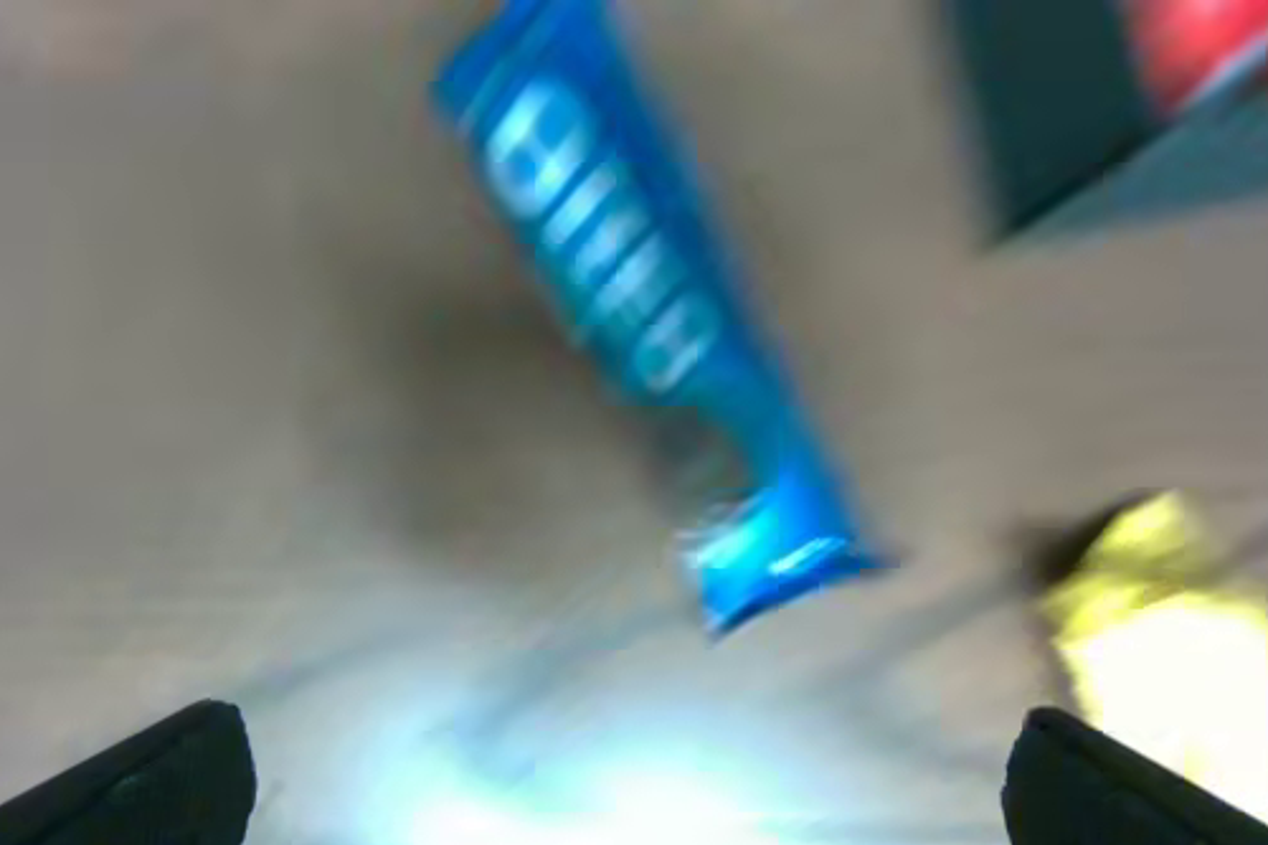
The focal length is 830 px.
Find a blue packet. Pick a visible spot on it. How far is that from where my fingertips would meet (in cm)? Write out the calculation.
Where the fingertips would meet: at (616, 749), depth: about 9.5 cm
Blue packet: at (541, 97), depth: about 21.5 cm
Ahead = object depth - fingertip depth = 21.5 - 9.5 = 12.0 cm
Right of the fingertips: about -2.1 cm
Down from the fingertips: about -12.8 cm
Total distance = sqrt(ahead^2 + right^2 + down^2) = sqrt(12.0^2 + (-2.1)^2 + (-12.8)^2) = 17.7 cm
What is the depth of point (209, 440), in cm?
23.9
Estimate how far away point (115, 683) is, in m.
0.231
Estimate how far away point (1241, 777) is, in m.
0.229
